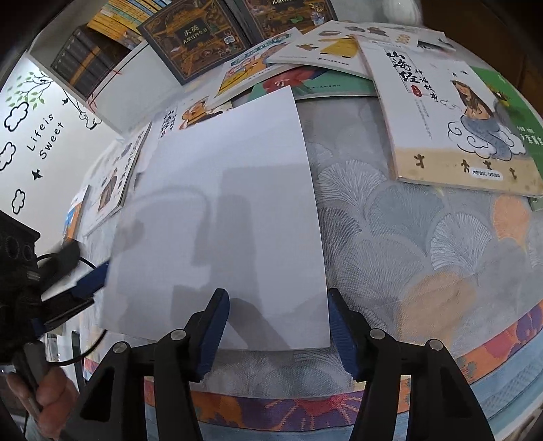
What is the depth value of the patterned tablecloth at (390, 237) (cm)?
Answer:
11.7
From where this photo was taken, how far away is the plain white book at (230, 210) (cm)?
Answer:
15.9
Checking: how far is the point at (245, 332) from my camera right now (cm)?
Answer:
12.6
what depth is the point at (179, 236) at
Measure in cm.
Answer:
17.2
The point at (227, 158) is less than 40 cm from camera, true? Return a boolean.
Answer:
True
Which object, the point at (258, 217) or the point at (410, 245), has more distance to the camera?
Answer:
point at (258, 217)
